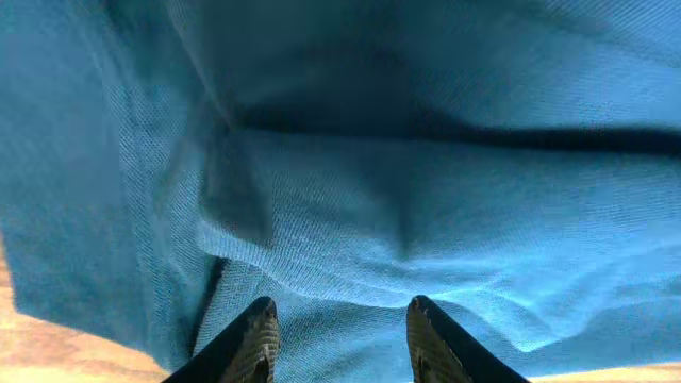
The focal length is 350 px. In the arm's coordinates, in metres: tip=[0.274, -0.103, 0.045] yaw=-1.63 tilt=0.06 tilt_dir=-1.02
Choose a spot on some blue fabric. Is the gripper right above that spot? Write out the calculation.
Blue fabric: pixel (338, 157)
Going straight down, the gripper lands at: (337, 276)
Offset right in the picture ≈ 0.000 m
Offset up in the picture ≈ 0.037 m
Picture right, in the arm's axes = (cos(yaw), sin(yaw)) = (cos(-1.63), sin(-1.63)) = (-0.059, -0.998)
Picture up, in the arm's axes = (-sin(yaw), cos(yaw)) = (0.998, -0.059)
Move = offset right × picture right + offset up × picture up = 0.000 × (-0.059, -0.998) + 0.037 × (0.998, -0.059) = (0.037, -0.002) m
Target = tip + move = (0.274, -0.103) + (0.037, -0.002) = (0.311, -0.105) m
Length of the move = √(0.037² + (-0.002)²) = 0.037 m
Lined up (within 0.02 m)? 0.037 ≥ 0.02, so no
